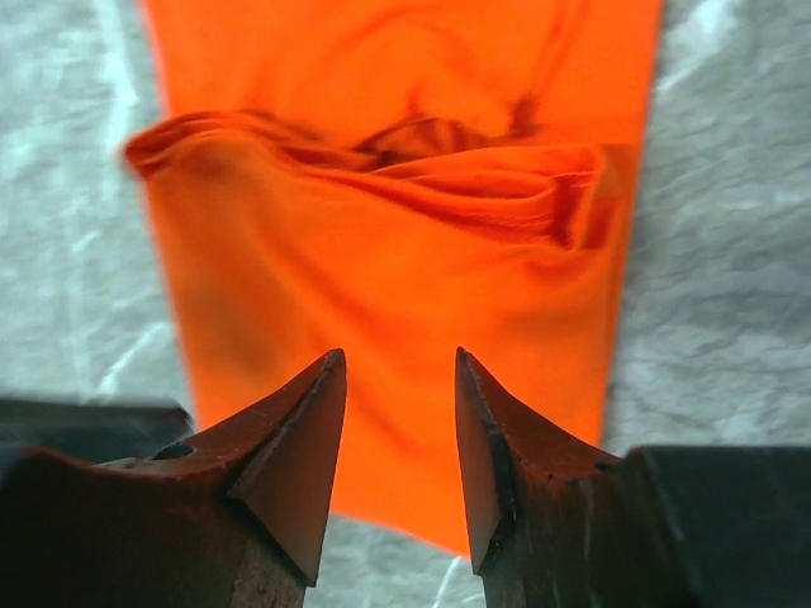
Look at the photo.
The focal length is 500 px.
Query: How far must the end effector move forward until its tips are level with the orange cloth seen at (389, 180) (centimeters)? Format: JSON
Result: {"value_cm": 6.9}
